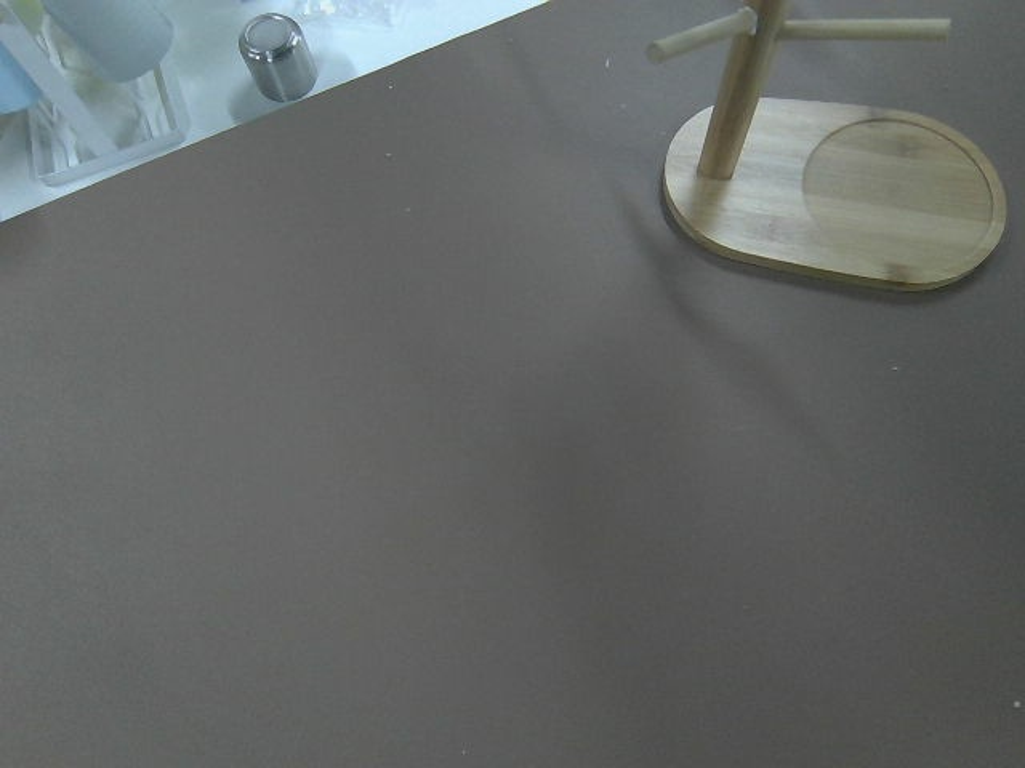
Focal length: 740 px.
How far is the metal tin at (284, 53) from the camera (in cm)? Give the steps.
Real size: about 5.5 cm
Endpoints: (250, 71), (305, 43)
Size in the image = sqrt((305 - 250)^2 + (71 - 43)^2) = 62 px
Depth = focal length * real size / size in the image = 740 * 5.5 / 62 = 65.6 cm
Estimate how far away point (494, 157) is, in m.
0.523
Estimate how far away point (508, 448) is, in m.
0.442
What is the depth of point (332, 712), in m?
0.392
